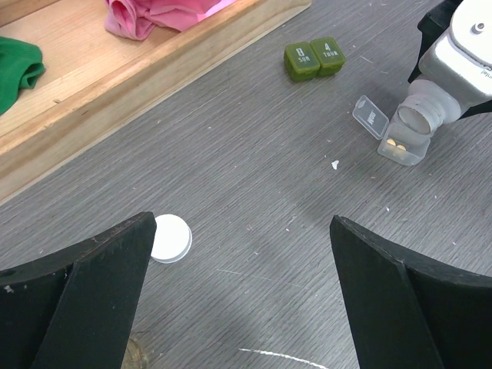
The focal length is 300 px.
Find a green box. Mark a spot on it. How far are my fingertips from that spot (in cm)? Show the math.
Where the fingertips would meet: pixel (241, 220), depth ~ 14.9 cm
Green box: pixel (303, 65), depth ~ 31.5 cm
Ahead = object depth - fingertip depth = 31.5 - 14.9 = 16.6 cm
Right of the fingertips ~ 6.2 cm
Down from the fingertips ~ -14.3 cm
Total distance = sqrt(ahead**2 + right**2 + down**2) = sqrt(16.6**2 + 6.2**2 + (-14.3)**2) = 22.8 cm
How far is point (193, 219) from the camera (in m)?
0.267
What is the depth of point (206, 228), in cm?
26.4
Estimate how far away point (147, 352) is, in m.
0.222
